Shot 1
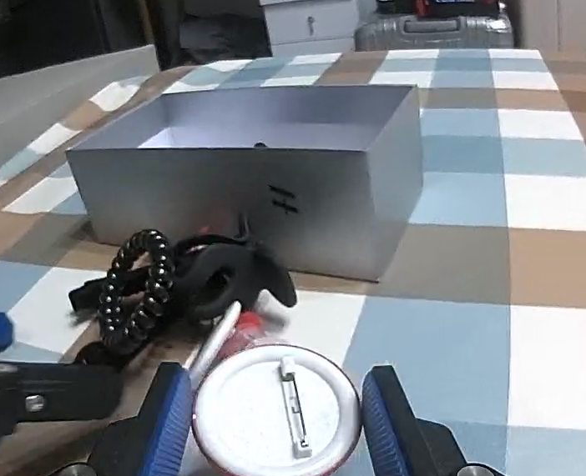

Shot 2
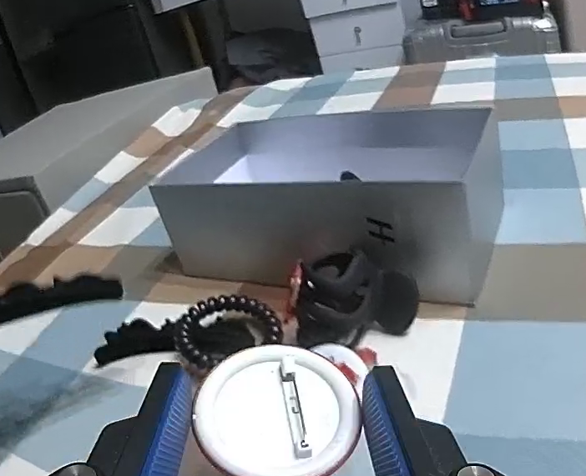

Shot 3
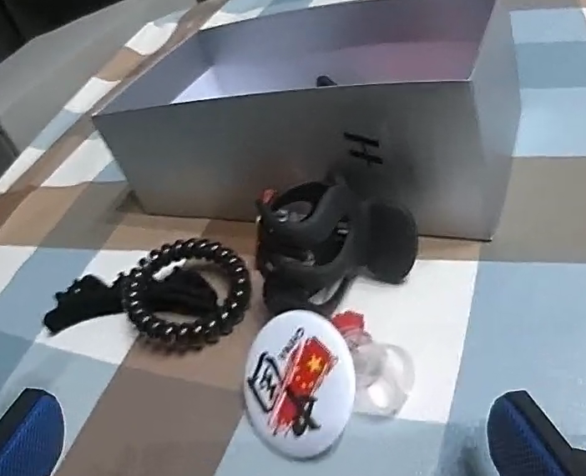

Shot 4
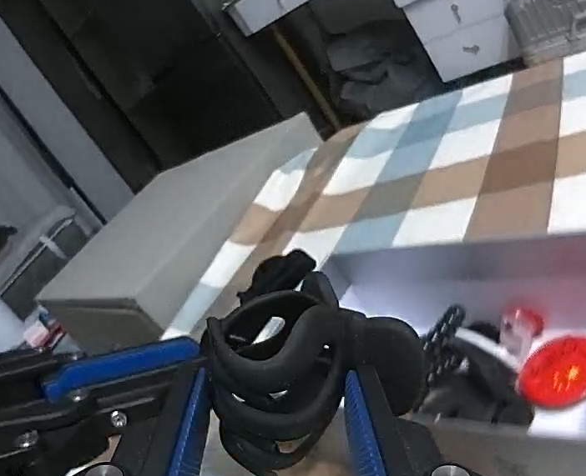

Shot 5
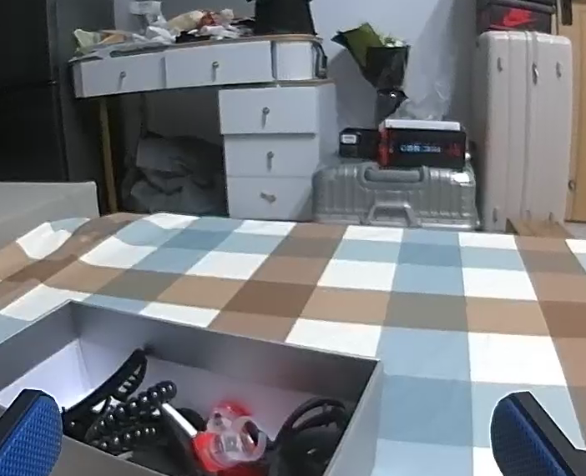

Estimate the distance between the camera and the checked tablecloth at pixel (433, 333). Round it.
36cm.

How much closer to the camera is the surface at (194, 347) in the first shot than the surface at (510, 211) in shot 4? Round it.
12cm.

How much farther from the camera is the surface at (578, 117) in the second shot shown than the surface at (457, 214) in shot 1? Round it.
11cm.

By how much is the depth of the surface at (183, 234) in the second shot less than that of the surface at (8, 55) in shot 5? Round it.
151cm.

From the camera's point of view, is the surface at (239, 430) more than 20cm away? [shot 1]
No.

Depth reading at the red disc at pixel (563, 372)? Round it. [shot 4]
20cm.

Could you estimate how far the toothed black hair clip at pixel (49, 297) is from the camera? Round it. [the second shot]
19cm.

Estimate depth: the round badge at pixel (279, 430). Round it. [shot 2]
12cm.

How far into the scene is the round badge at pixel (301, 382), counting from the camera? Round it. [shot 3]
14cm.

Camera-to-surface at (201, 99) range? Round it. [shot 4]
220cm.

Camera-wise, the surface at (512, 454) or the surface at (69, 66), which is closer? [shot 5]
The surface at (512, 454).

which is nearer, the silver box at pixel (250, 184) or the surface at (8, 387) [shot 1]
The surface at (8, 387).

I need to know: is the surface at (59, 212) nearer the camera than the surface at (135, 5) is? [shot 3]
Yes.

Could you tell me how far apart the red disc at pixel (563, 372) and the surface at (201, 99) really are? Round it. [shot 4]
218cm.

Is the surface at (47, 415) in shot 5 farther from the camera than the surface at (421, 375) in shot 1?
No.

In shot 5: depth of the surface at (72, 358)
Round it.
28cm.

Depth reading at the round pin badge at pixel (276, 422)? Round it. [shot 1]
12cm.

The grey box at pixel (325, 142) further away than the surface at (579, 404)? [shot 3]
Yes.

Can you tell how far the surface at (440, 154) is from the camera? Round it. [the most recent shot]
137cm.

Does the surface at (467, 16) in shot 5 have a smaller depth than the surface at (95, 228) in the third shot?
No.

